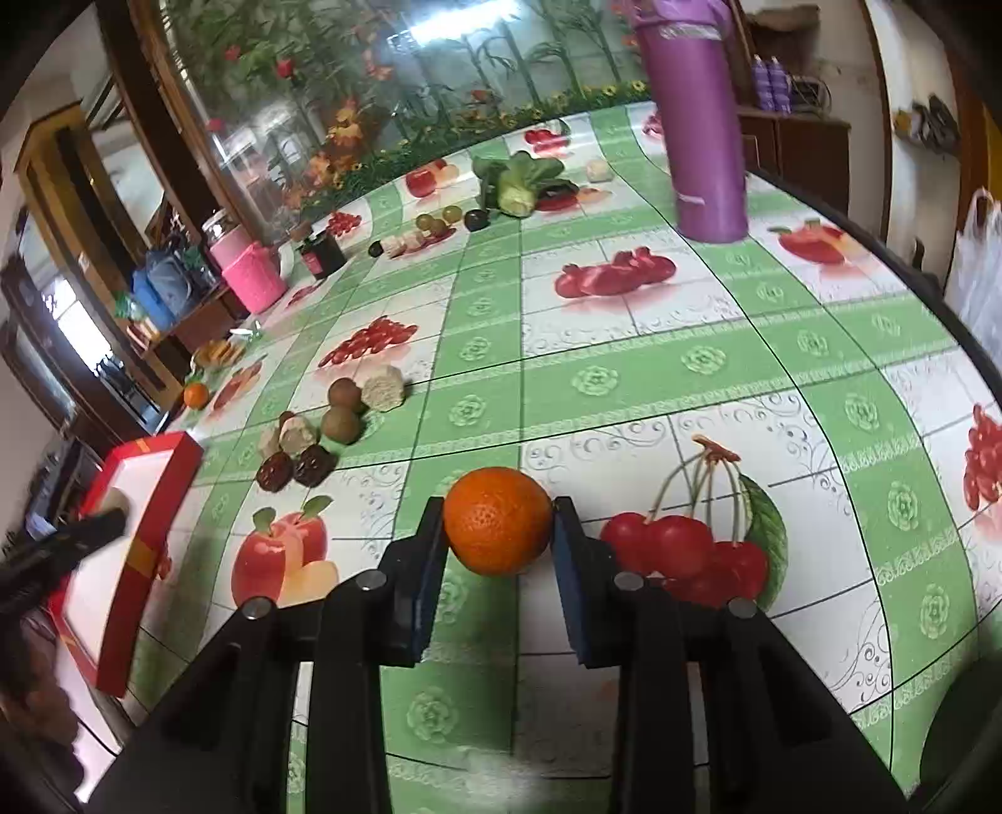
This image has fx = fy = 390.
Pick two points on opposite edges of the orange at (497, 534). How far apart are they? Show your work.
Actual span ≈ 3.2 cm
Edges: (497, 466), (497, 575)
Apparent span = 575 − 466 = 109 px
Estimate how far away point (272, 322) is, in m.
0.46
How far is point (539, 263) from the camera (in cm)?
29.2
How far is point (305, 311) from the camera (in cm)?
42.3
